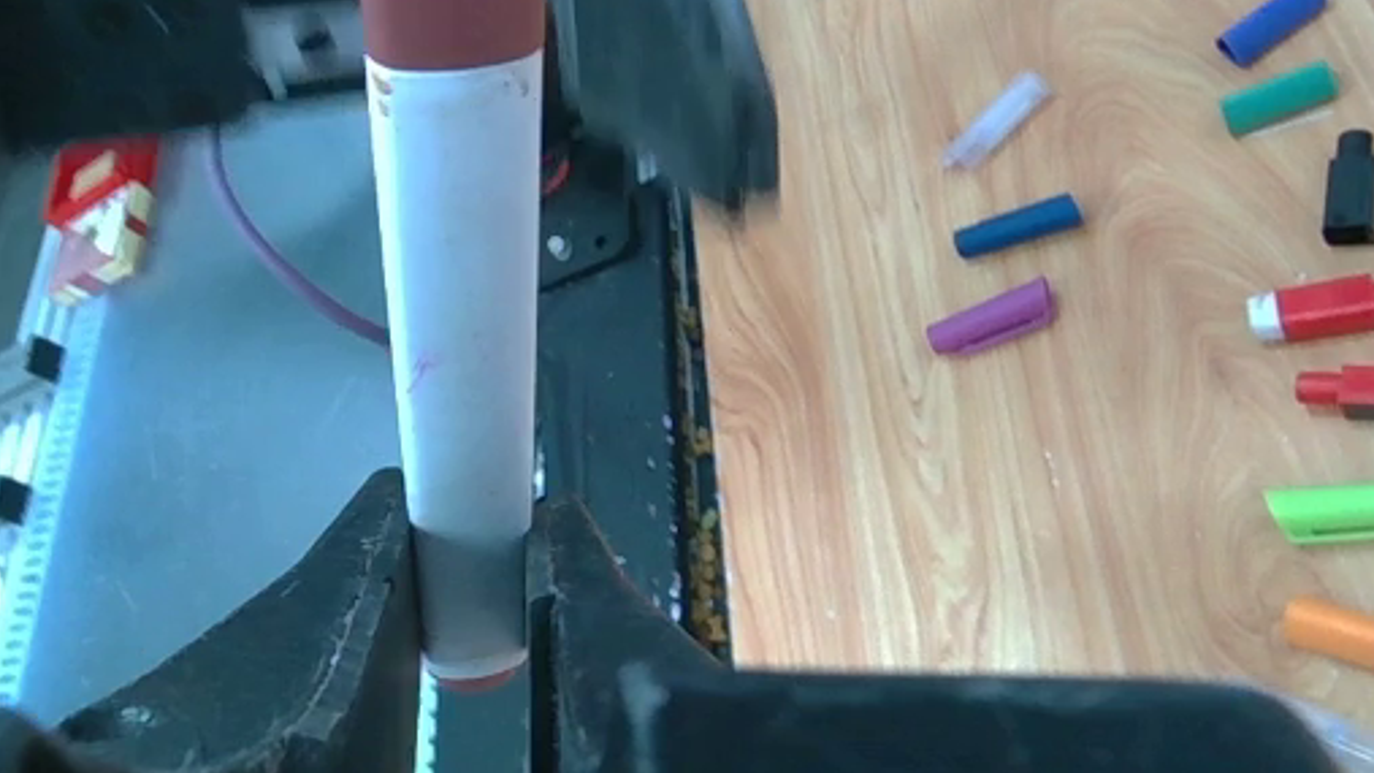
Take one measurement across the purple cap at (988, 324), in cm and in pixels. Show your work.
Actual size ≈ 4.1 cm
Edge pixels: (934, 348), (1054, 297)
Apparent size = √((1054 − 934)² + (348 − 297)²) = 130 px
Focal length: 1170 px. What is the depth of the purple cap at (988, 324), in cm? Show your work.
Depth = focal length × actual size / apparent size = 1170 × 4.1 / 130 = 36.9 cm
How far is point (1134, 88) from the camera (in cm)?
39.7
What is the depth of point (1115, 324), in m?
0.37
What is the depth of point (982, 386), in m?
0.39
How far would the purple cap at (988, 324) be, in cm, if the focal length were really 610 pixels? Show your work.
Depth = focal length × actual size / apparent size = 610 × 4.1 / 130 = 19.2 cm
